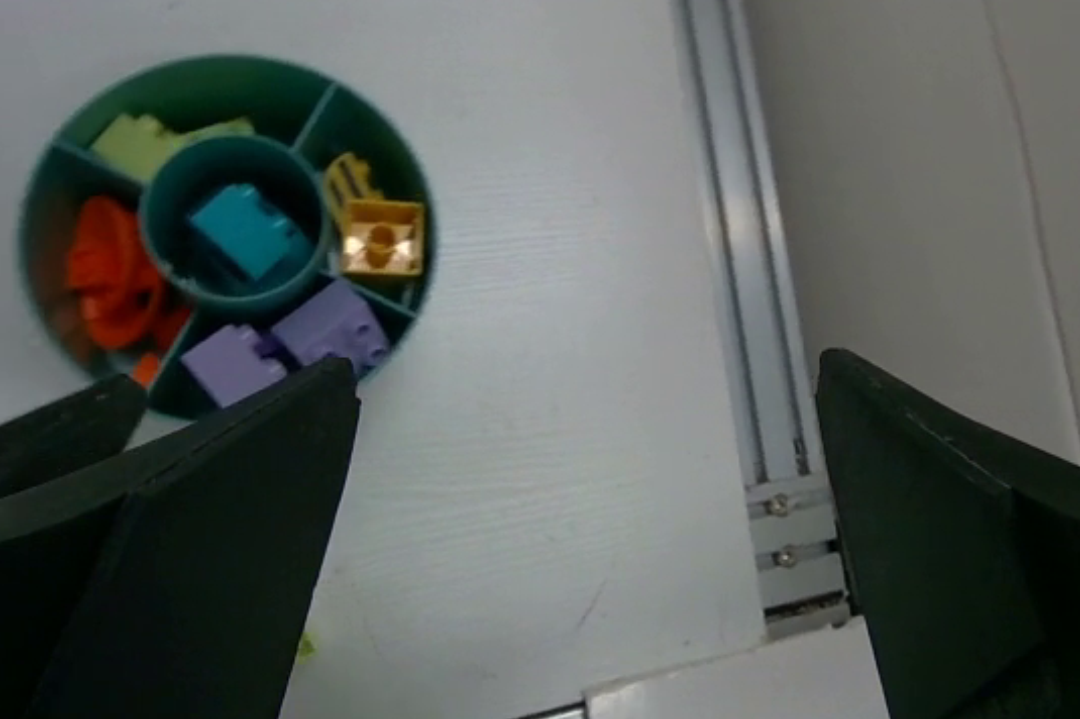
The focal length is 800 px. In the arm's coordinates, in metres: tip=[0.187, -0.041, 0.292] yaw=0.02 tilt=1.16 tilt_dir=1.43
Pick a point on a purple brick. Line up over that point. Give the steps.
Purple brick: at (227, 362)
Spot straight below the gripper: (424, 440)
Error right in the image: about -0.082 m
Error up in the image: about 0.022 m
Image right, in the arm's axes = (cos(yaw), sin(yaw)) = (cos(0.02), sin(0.02)) = (1.000, 0.020)
Image up, in the arm's axes = (-sin(yaw), cos(yaw)) = (-0.020, 1.000)
Move = error right * image right + error up * image up = -0.082 * (1.000, 0.020) + 0.022 * (-0.020, 1.000) = (-0.082, 0.020) m
Target = tip + move = (0.187, -0.041) + (-0.082, 0.020) = (0.105, -0.021) m
Length of the move = sqrt((-0.082)^2 + 0.020^2) = 0.084 m
Lined up already (within 0.02 m)? 0.084 >= 0.02, so no
